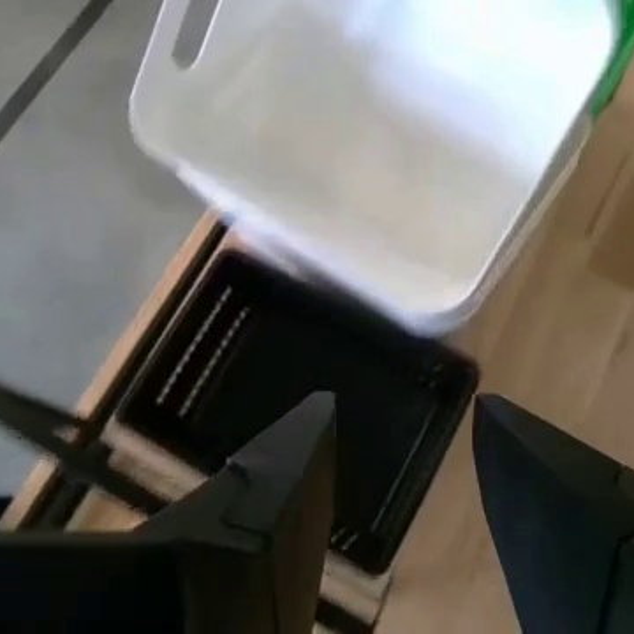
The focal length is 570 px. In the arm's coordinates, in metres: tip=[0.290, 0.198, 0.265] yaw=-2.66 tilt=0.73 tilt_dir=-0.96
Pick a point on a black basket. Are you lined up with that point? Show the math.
Black basket: at (284, 354)
Spot straight below the gripper: (433, 509)
Error right in the image ≈ -0.089 m
Error up in the image ≈ 0.091 m
Image right, in the arm's axes = (cos(yaw), sin(yaw)) = (cos(-2.66), sin(-2.66)) = (-0.886, -0.463)
Image up, in the arm's axes = (-sin(yaw), cos(yaw)) = (0.463, -0.886)
Move = error right × image right + error up × image up = -0.089 × (-0.886, -0.463) + 0.091 × (0.463, -0.886) = (0.121, -0.039) m
New position = tip + move = (0.290, 0.198) + (0.121, -0.039) = (0.411, 0.159) m
Distance to move = √(0.121² + (-0.039)²) = 0.127 m
Lined up (within 0.02 m)? 0.127 ≥ 0.02, so no
